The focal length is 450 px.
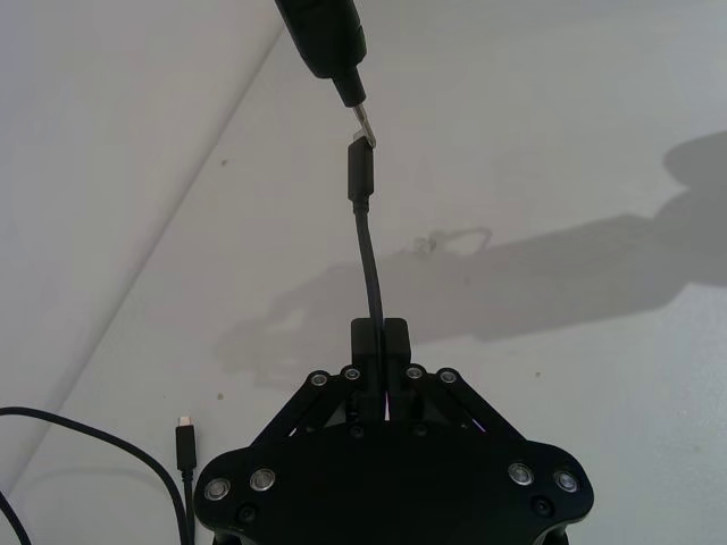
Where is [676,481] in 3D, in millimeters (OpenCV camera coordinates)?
(144, 95, 202)

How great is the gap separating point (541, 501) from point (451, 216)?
256 millimetres

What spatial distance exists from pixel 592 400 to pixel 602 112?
22.6 centimetres

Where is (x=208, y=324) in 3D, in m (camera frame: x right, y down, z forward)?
(-0.124, 0.040, 0.359)

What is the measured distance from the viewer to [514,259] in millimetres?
296

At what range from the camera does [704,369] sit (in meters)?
0.225

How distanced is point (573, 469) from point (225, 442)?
0.796 feet

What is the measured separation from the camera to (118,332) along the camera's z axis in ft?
1.300

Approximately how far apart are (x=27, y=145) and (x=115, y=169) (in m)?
0.089

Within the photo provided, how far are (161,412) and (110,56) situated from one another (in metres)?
0.386

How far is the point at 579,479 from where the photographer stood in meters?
0.100

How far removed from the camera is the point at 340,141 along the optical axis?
446mm

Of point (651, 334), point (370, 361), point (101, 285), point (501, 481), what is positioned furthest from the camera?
point (101, 285)

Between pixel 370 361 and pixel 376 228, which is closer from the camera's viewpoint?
pixel 370 361

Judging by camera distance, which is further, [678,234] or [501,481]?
[678,234]

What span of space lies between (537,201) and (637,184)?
0.063 metres

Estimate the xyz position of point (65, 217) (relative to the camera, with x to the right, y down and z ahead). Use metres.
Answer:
(-0.289, -0.055, 0.430)

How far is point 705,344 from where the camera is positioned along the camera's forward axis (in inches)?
9.11

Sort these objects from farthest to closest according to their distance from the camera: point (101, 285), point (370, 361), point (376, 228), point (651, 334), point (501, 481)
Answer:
point (101, 285), point (376, 228), point (651, 334), point (370, 361), point (501, 481)

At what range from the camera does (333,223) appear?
14.83 inches

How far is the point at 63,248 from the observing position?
42.3 centimetres

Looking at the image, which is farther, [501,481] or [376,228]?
[376,228]

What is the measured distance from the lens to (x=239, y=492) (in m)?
0.096
